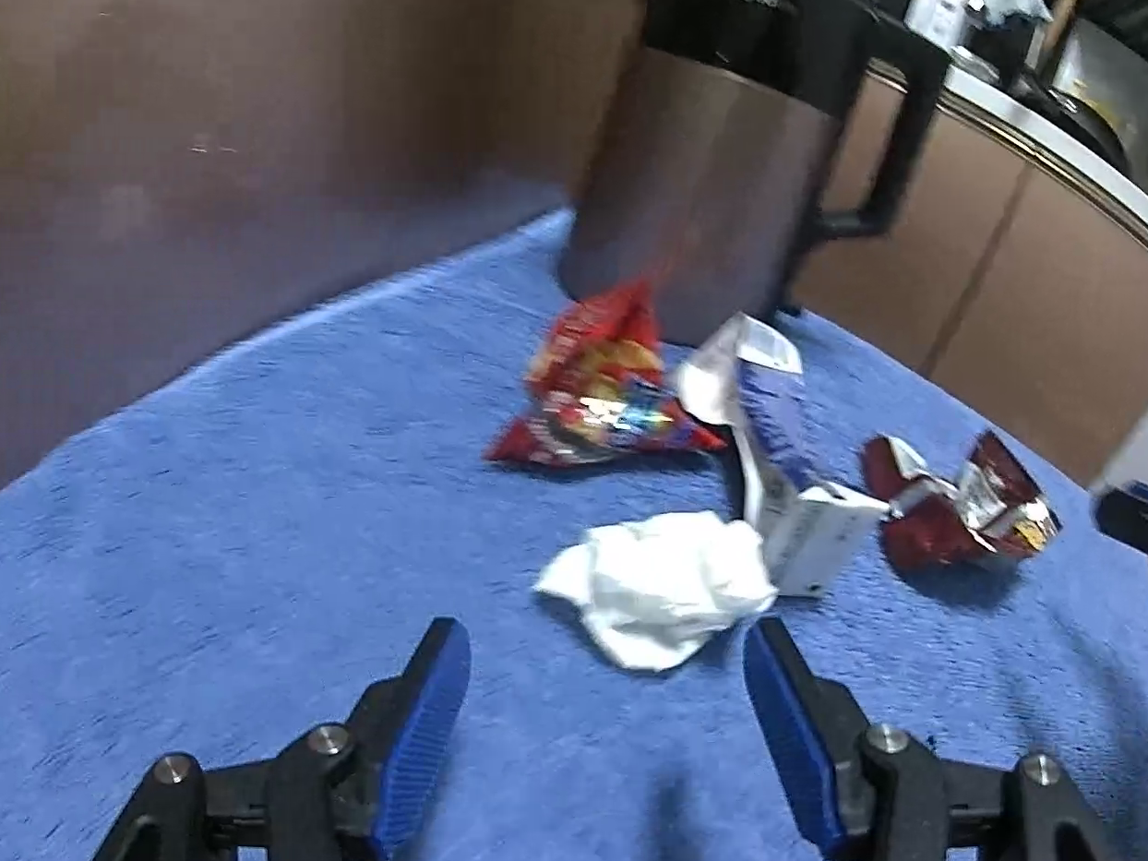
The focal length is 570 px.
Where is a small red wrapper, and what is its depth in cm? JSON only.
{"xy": [592, 379], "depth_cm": 22.6}
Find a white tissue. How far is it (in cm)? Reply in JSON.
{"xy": [653, 588], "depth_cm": 17.1}
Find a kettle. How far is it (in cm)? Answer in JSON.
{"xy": [741, 84], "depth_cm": 23.2}
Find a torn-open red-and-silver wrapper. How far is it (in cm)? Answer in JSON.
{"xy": [997, 512], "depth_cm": 25.5}
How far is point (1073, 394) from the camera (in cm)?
79.9
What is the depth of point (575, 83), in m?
0.36
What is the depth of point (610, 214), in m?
0.30
